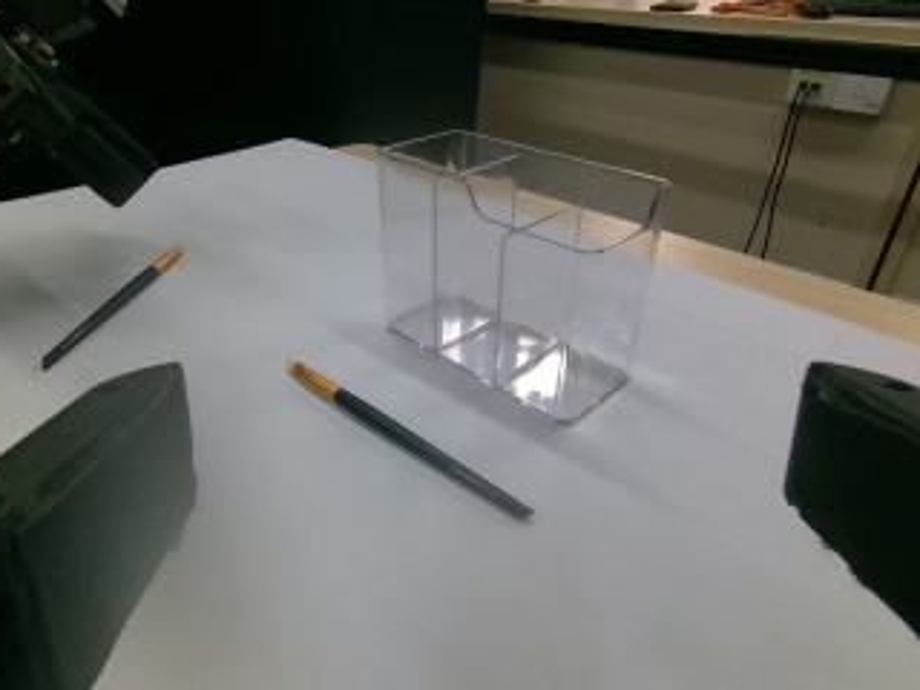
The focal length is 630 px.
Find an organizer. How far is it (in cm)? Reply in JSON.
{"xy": [513, 329], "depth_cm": 28.0}
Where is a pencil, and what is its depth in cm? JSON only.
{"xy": [311, 378], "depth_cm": 30.5}
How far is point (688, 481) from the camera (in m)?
0.253
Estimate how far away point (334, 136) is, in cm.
113.7
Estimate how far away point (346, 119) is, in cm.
112.8
